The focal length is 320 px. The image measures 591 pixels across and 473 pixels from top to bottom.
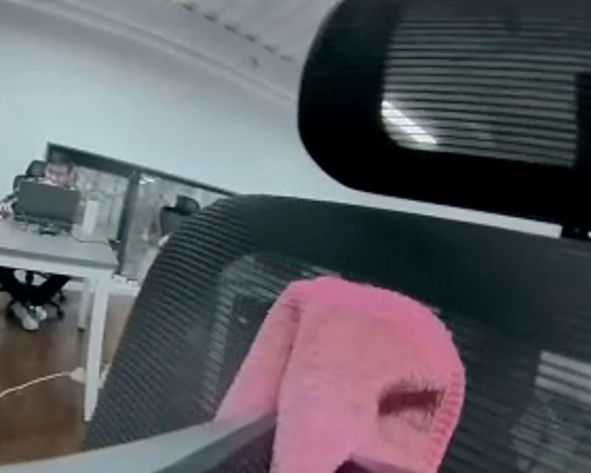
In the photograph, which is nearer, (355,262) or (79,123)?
(355,262)

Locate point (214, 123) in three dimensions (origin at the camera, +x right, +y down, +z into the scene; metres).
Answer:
(-0.865, -1.215, 3.297)

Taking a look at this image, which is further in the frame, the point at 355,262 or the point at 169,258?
the point at 169,258

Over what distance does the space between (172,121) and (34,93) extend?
132.4cm

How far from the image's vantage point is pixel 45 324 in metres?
1.850

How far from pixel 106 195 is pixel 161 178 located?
1.901ft

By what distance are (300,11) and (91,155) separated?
226.8 cm

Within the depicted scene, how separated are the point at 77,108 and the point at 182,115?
1023 mm

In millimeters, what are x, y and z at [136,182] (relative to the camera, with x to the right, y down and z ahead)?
(-1615, -564, 3053)

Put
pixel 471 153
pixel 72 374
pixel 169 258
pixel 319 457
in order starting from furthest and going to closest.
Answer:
pixel 72 374 → pixel 169 258 → pixel 471 153 → pixel 319 457

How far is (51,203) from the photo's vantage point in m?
1.527

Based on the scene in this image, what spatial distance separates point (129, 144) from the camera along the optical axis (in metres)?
2.877

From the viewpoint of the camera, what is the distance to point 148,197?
3.144 meters

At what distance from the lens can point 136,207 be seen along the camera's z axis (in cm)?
308.9

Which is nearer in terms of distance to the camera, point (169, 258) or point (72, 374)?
point (169, 258)

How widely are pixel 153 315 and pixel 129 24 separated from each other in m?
3.017

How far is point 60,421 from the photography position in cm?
105.7

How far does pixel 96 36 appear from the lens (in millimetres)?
2498

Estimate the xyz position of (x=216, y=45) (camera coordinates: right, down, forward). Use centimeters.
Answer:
(-73.3, -178.7, 272.8)

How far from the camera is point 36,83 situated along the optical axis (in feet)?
7.503

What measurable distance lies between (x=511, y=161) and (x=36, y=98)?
347.9cm

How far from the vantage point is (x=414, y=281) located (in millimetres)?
123

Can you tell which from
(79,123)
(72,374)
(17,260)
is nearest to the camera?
(17,260)
